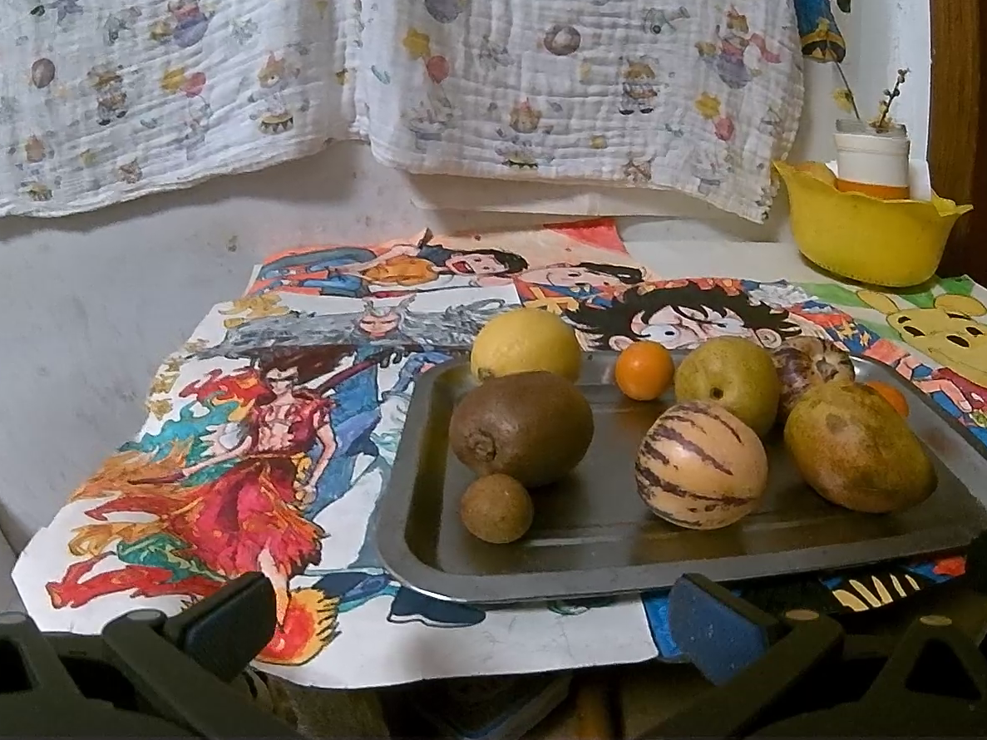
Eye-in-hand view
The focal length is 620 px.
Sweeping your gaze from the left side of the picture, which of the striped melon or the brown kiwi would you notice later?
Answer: The striped melon
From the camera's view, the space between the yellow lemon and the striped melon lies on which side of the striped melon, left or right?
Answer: Left
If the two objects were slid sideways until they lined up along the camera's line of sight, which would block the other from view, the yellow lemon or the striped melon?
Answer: The striped melon
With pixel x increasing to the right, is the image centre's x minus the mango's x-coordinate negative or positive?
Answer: Negative
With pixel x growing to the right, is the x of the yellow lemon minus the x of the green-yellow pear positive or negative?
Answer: Negative
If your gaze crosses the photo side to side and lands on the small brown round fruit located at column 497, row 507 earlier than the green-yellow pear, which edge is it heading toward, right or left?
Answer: Right
